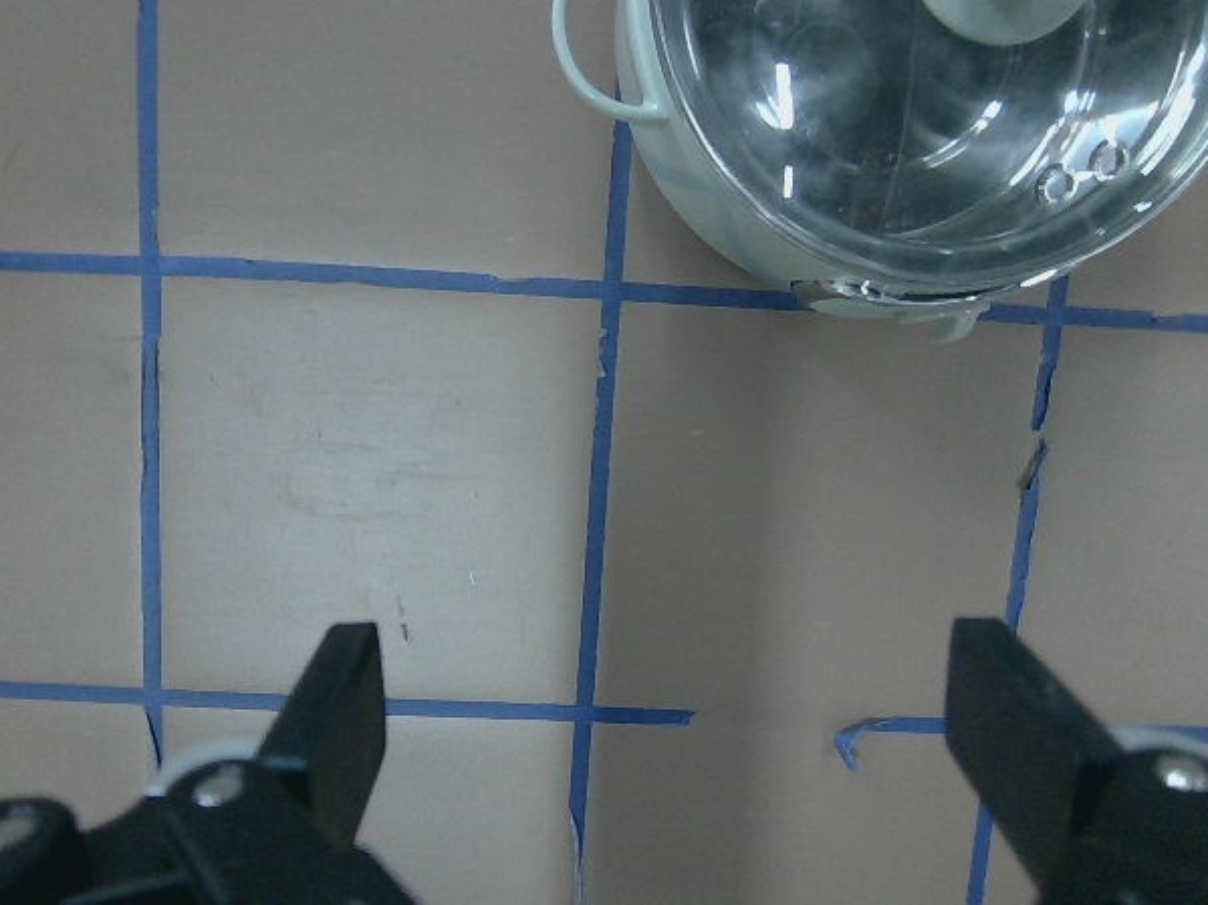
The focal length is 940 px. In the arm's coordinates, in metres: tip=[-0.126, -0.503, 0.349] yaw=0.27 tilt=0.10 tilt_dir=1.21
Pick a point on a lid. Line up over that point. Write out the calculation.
Lid: at (922, 154)
Spot straight below the gripper: (593, 410)
Error right in the picture ≈ 0.155 m
Error up in the picture ≈ 0.124 m
Picture right, in the arm's axes = (cos(yaw), sin(yaw)) = (cos(0.27), sin(0.27)) = (0.964, 0.267)
Picture up, in the arm's axes = (-sin(yaw), cos(yaw)) = (-0.267, 0.964)
Move = error right × picture right + error up × picture up = 0.155 × (0.964, 0.267) + 0.124 × (-0.267, 0.964) = (0.116, 0.161) m
Goal = tip + move = (-0.126, -0.503) + (0.116, 0.161) = (-0.010, -0.342) m
Distance to move = √(0.116² + 0.161²) = 0.198 m
Already lined up (within 0.02 m)? 0.198 ≥ 0.02, so no
